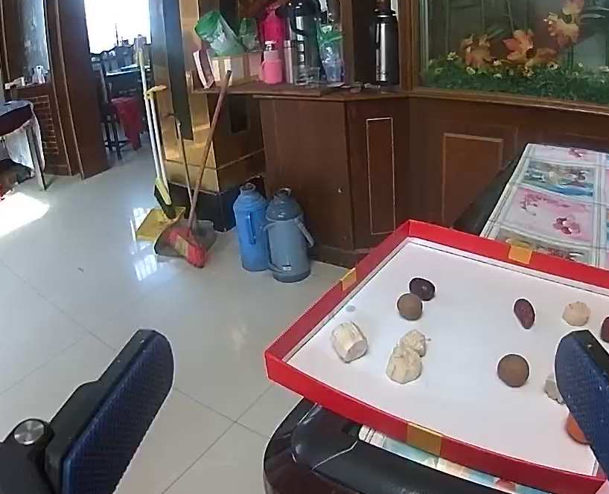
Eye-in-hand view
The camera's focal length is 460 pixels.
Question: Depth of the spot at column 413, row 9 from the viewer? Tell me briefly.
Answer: Roughly 1.47 m from the viewpoint.

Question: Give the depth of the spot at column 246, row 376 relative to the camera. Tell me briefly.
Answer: Looks like 1.43 m.

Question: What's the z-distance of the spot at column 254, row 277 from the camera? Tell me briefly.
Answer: The spot at column 254, row 277 sits about 1.95 m away.

